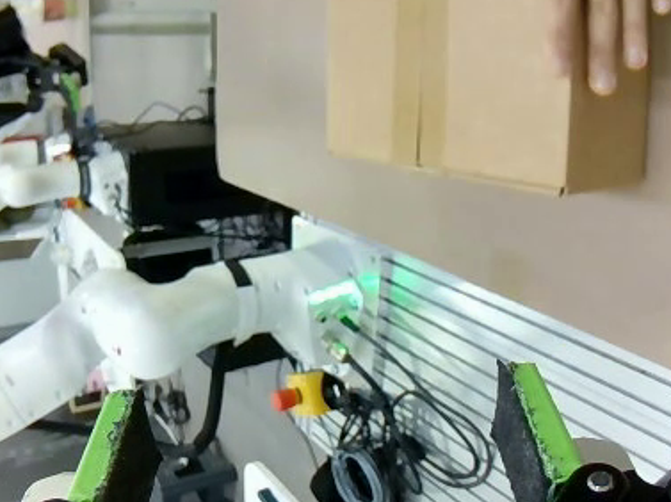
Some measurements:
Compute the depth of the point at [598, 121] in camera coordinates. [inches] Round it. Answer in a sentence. In this image, the depth of the point at [598, 121] is roughly 14 inches.
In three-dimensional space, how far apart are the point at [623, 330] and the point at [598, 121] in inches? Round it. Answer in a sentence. Between the point at [623, 330] and the point at [598, 121], the distance is 7 inches.
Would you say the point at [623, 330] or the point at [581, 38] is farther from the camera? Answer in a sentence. Of the point at [623, 330] and the point at [581, 38], the more remote from the camera is the point at [623, 330].
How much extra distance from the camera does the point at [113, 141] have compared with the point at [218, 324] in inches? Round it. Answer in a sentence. The point at [113, 141] is more remote from the camera than the point at [218, 324] by 29 inches.
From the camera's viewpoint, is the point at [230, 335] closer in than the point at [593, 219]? no
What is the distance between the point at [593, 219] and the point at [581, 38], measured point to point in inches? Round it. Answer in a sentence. The actual distance between the point at [593, 219] and the point at [581, 38] is close to 7 inches.
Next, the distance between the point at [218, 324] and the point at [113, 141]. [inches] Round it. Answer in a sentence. The distance separating the point at [218, 324] and the point at [113, 141] is roughly 36 inches.
